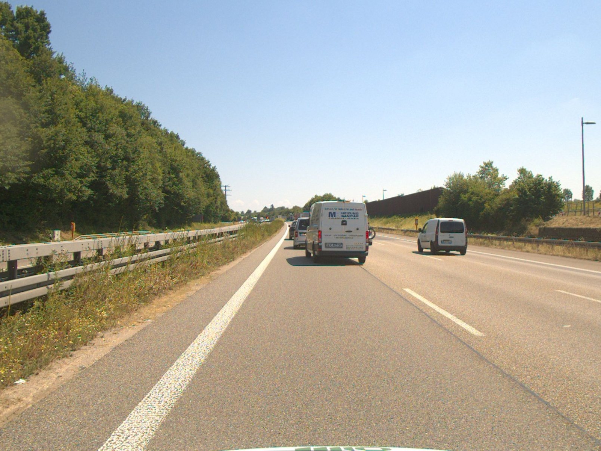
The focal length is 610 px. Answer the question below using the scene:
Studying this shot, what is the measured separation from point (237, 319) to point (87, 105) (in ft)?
229

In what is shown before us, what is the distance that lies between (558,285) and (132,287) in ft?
34.8

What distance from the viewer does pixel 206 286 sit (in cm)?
1502

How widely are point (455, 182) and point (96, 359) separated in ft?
201

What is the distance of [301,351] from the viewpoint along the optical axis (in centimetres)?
737

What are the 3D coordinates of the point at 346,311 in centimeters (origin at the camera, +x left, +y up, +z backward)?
(-81, -145, -1076)

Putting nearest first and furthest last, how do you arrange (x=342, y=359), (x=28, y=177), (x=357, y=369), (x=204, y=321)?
(x=357, y=369) < (x=342, y=359) < (x=204, y=321) < (x=28, y=177)

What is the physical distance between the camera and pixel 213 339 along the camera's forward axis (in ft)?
26.6

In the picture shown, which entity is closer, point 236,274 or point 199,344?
point 199,344

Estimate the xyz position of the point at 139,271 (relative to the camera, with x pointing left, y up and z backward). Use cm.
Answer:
(336, -90, -1271)

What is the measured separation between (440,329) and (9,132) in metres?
48.6

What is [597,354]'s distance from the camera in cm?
733

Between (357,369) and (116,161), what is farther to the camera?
(116,161)

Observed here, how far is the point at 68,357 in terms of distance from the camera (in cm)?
706

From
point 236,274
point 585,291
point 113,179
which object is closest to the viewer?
point 585,291

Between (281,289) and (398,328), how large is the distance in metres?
5.61

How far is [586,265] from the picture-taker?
2334 centimetres

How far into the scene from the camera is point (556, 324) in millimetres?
9482

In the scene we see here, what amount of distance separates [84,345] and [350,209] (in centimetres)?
1478

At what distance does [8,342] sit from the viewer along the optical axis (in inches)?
253

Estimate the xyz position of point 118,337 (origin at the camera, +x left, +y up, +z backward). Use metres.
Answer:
(2.54, -1.49, -8.50)

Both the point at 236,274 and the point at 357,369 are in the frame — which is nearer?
the point at 357,369

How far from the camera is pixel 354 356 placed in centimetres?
716
